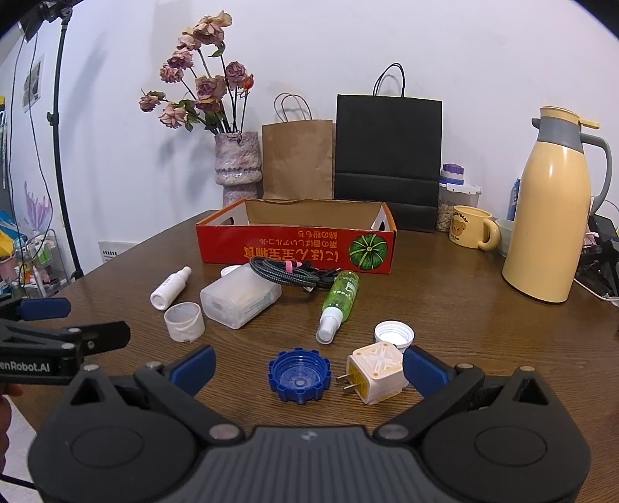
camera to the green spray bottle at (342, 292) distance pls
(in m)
0.330 m
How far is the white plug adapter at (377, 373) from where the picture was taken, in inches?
8.3 in
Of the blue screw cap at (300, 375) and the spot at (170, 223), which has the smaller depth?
The blue screw cap at (300, 375)
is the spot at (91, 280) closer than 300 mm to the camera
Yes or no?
No
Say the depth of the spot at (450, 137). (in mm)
637 mm
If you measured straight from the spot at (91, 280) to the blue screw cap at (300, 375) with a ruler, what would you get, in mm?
462 mm
